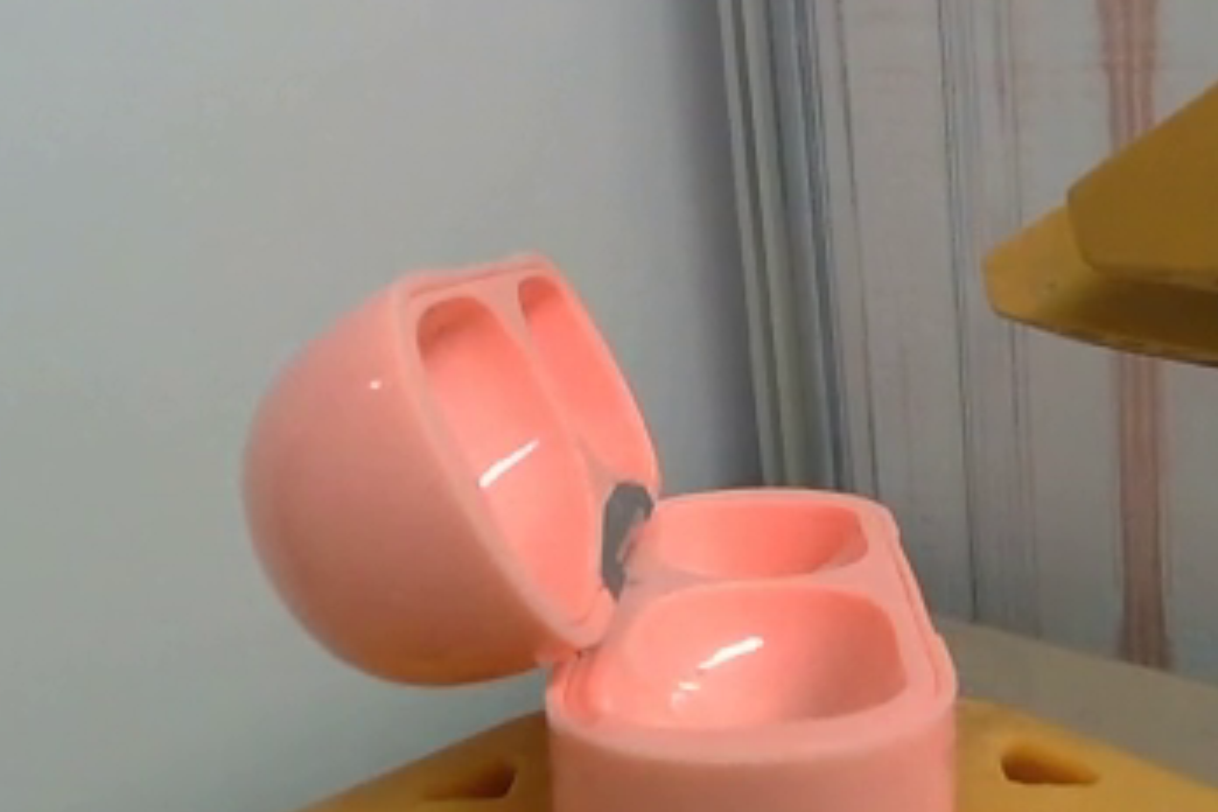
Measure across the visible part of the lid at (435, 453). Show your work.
Actual size ≈ 2.0 cm
Endpoints: (361, 305), (541, 665)
Size in the image = sqrt((541 - 361)^2 + (665 - 305)^2) = 402 px
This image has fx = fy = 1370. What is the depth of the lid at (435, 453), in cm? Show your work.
Depth = focal length * actual size / size in the image = 1370 * 2.0 / 402 = 6.8 cm
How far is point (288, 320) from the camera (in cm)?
73.0
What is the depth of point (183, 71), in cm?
67.0
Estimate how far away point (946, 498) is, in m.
0.924
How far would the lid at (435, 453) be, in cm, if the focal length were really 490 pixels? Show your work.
Depth = focal length * actual size / size in the image = 490 * 2.0 / 402 = 2.4 cm
